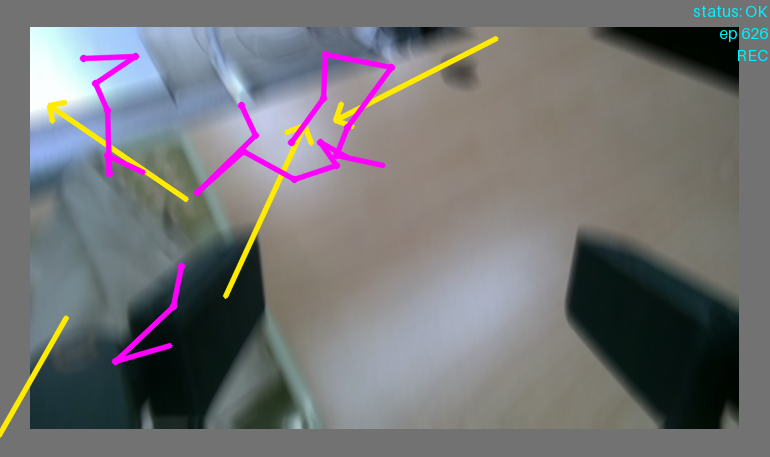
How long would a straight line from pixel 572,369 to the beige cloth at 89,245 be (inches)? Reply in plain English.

Straight line: 12.2 inches.

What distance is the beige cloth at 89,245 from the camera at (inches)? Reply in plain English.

About 8.4 inches.

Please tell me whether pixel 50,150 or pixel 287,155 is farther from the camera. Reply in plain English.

My answer is pixel 50,150.

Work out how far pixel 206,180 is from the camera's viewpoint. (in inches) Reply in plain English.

Depth: 9.0 inches.

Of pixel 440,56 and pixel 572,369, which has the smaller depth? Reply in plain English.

The nearer one is pixel 572,369.

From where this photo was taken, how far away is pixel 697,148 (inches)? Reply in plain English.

Estimated at 14.7 inches.

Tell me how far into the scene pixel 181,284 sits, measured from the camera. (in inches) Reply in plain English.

Somewhere near 2.8 inches.

